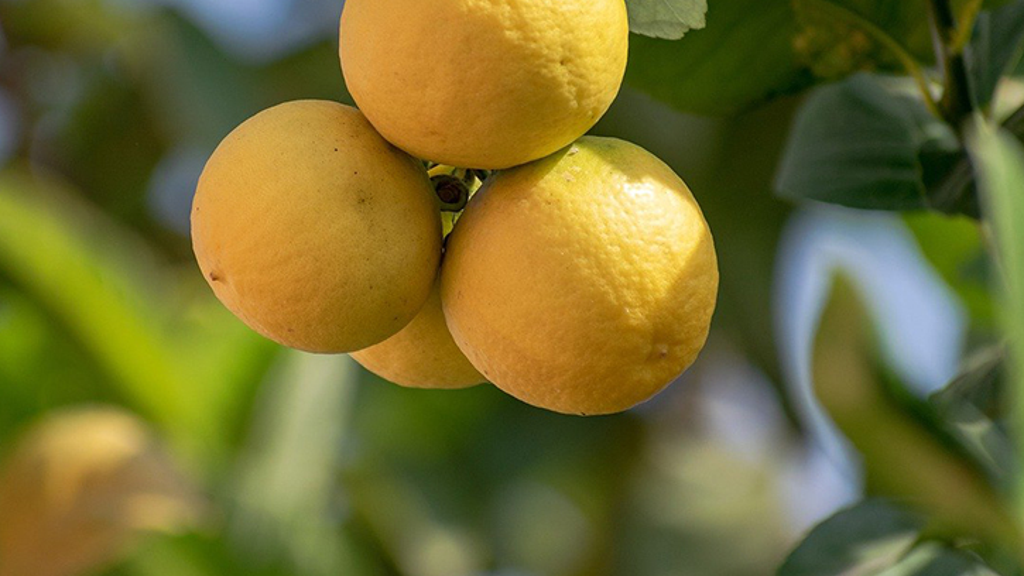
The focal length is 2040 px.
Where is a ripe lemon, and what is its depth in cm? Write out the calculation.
Pixel: (483, 33)
Opposite edges: (339, 41), (624, 24)
Apparent size = √((624 − 339)² + (41 − 24)²) = 286 px
True size ≈ 6.5 cm
Distance from the camera = focal length × true size ÷ apparent size = 2040 × 6.5 ÷ 286 = 46.4 cm
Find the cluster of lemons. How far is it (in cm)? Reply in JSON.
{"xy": [497, 130], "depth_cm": 46.7}
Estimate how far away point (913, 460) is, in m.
0.656
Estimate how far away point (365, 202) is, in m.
0.479
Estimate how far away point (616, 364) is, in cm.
47.9
